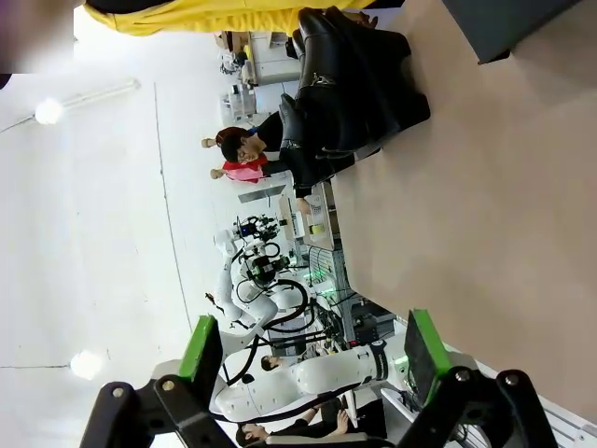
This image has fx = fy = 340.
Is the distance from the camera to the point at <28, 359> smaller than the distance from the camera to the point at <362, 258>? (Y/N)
N

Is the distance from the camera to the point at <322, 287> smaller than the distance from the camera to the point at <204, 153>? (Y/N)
Y

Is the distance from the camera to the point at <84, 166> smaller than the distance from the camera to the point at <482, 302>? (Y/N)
N

